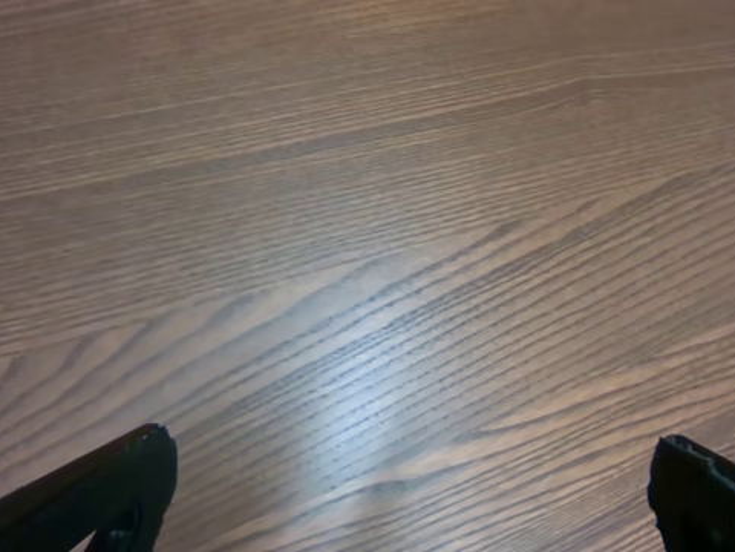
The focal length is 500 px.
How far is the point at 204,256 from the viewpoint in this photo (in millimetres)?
303

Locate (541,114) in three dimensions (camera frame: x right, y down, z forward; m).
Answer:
(0.136, -0.127, 0.377)

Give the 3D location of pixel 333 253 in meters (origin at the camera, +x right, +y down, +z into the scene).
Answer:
(-0.020, -0.014, 0.315)

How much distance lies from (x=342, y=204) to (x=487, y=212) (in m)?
0.101

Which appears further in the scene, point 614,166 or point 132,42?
point 614,166

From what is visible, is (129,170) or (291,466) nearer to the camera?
(291,466)

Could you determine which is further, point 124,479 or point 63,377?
point 63,377

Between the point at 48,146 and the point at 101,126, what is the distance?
0.102 ft

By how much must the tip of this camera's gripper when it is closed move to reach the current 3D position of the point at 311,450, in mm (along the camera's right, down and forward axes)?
(-38, 61, 182)

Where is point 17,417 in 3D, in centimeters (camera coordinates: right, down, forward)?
(-17.3, 7.1, 26.4)

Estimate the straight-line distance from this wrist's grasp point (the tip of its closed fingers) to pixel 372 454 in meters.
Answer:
0.196

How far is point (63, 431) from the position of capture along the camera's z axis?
0.867 ft

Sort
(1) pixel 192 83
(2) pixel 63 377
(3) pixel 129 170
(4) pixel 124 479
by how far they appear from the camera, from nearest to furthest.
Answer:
(4) pixel 124 479
(2) pixel 63 377
(3) pixel 129 170
(1) pixel 192 83

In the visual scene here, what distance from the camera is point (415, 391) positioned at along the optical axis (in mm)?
294

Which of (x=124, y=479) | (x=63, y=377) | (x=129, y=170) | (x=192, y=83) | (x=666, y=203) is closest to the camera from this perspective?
(x=124, y=479)

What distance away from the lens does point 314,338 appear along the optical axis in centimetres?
29.6

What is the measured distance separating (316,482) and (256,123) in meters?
0.227

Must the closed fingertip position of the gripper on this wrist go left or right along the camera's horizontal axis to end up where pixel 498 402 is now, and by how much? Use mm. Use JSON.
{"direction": "right", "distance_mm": 72}

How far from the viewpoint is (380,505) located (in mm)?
271

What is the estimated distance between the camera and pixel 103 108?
32.6cm

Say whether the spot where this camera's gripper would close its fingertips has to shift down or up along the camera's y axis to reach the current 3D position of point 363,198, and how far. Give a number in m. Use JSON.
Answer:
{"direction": "up", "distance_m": 0.085}

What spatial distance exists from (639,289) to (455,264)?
0.454 feet

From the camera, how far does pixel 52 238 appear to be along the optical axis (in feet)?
0.969

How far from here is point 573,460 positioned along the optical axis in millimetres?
293

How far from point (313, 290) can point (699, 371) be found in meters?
0.271

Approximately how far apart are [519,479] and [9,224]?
324 millimetres

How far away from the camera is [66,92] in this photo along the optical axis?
0.326 metres
